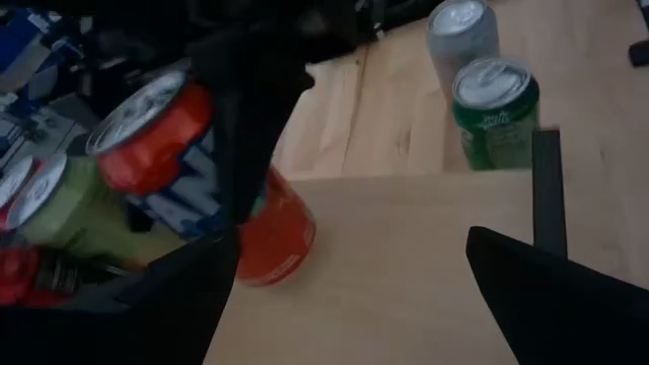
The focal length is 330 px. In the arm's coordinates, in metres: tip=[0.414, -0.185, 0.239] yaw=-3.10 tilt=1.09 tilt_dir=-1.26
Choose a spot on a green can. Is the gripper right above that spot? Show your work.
Green can: pixel (494, 86)
Where the gripper would land: (422, 315)
Error right in the picture ~ 0.082 m
Error up in the picture ~ 0.157 m
Picture right, in the arm's axes = (cos(yaw), sin(yaw)) = (cos(-3.10), sin(-3.10)) = (-0.999, -0.042)
Picture up, in the arm's axes = (-sin(yaw), cos(yaw)) = (0.042, -0.999)
Move = error right * picture right + error up * picture up = 0.082 * (-0.999, -0.042) + 0.157 * (0.042, -0.999) = (-0.075, -0.160) m
Target = tip + move = (0.414, -0.185) + (-0.075, -0.160) = (0.339, -0.345) m
Distance to move = sqrt((-0.075)**2 + (-0.160)**2) = 0.177 m
Lined up (within 0.02 m)? 0.177 >= 0.02, so no
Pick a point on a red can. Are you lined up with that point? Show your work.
Red can: pixel (152, 141)
Where the gripper would land: (422, 315)
Error right in the picture ~ -0.073 m
Error up in the picture ~ 0.046 m
Picture right, in the arm's axes = (cos(yaw), sin(yaw)) = (cos(-3.10), sin(-3.10)) = (-0.999, -0.042)
Picture up, in the arm's axes = (-sin(yaw), cos(yaw)) = (0.042, -0.999)
Move = error right * picture right + error up * picture up = -0.073 * (-0.999, -0.042) + 0.046 * (0.042, -0.999) = (0.075, -0.043) m
Target = tip + move = (0.414, -0.185) + (0.075, -0.043) = (0.489, -0.228) m
Distance to move = sqrt(0.075**2 + (-0.043)**2) = 0.086 m
Lined up (within 0.02 m)? 0.086 >= 0.02, so no
